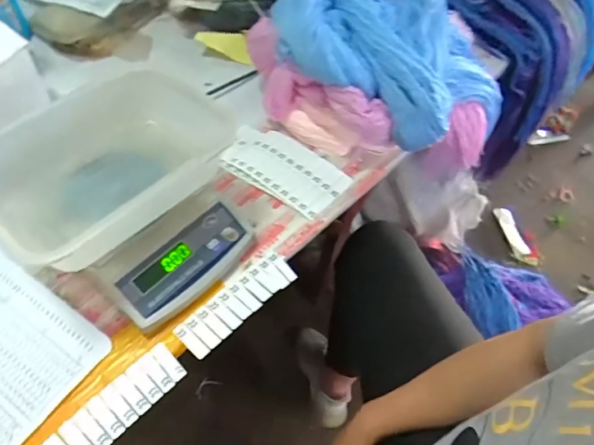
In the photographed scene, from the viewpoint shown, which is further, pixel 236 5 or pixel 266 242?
pixel 236 5

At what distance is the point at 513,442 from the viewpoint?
0.315 metres

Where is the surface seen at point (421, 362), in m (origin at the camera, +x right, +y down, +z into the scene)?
(0.236, 0.273, 0.819)

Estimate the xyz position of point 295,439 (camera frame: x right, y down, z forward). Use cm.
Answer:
(-0.6, 54.2, 100.8)

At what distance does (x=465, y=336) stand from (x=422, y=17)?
485mm

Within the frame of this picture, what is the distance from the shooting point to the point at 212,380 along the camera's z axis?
104.1 centimetres

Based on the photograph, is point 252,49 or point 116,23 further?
point 116,23

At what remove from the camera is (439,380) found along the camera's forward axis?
0.483 m

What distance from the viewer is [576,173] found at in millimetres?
1724

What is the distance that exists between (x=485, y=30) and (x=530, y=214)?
0.934 meters

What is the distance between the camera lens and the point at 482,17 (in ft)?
2.865

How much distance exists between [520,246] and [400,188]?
635mm

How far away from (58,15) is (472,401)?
0.973m

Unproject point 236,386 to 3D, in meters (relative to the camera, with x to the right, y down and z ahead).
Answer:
(-0.159, 0.428, 1.049)

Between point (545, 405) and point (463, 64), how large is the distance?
1.723 feet

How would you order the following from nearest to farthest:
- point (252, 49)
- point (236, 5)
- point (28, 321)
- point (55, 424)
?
point (55, 424), point (28, 321), point (252, 49), point (236, 5)

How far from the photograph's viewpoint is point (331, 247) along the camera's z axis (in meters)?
1.172

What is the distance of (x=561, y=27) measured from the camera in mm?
880

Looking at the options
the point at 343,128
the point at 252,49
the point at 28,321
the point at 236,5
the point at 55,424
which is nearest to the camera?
the point at 55,424

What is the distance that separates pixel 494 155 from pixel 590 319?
69.9cm

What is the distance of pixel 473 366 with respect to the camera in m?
0.464

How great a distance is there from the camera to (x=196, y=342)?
0.466 m
